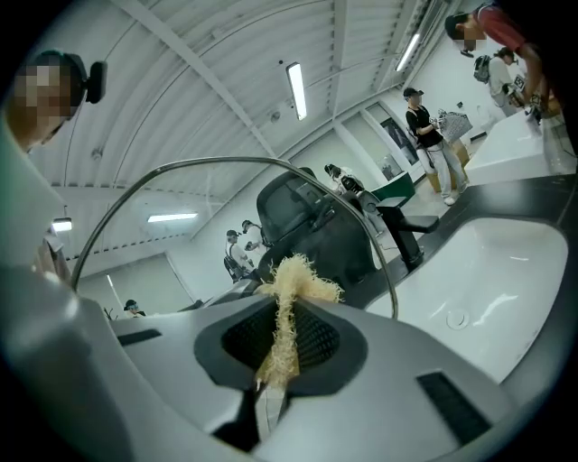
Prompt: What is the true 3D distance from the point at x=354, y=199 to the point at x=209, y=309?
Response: 2.0 feet

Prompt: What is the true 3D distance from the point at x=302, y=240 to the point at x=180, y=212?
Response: 9.5 feet

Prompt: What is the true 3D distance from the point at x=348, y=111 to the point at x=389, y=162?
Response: 6.0 feet

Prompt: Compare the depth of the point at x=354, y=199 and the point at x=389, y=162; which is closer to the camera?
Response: the point at x=354, y=199

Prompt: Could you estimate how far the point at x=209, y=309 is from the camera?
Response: 0.2 feet

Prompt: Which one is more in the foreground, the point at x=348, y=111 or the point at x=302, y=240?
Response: the point at x=302, y=240

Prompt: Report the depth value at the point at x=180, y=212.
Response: 7.6 feet

